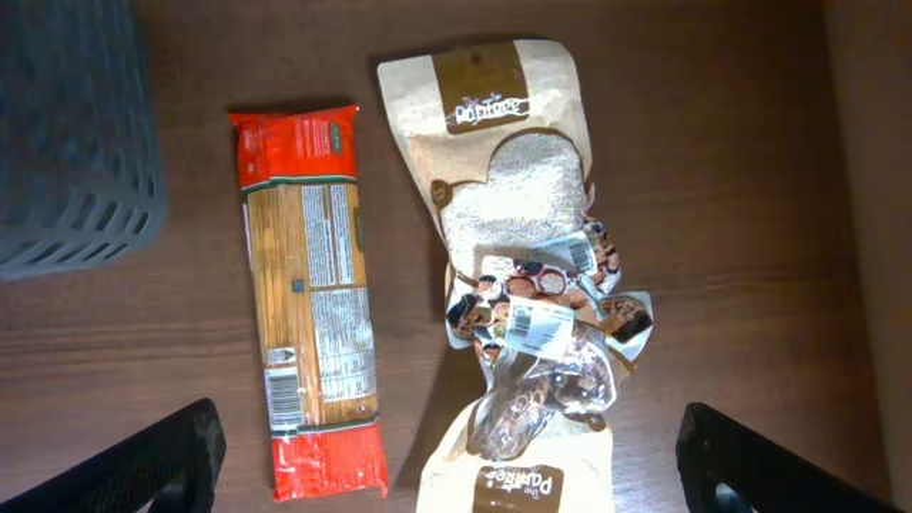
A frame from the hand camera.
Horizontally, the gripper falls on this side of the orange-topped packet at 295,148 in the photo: right
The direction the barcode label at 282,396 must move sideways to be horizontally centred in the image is right.
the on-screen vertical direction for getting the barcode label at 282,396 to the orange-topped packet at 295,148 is up
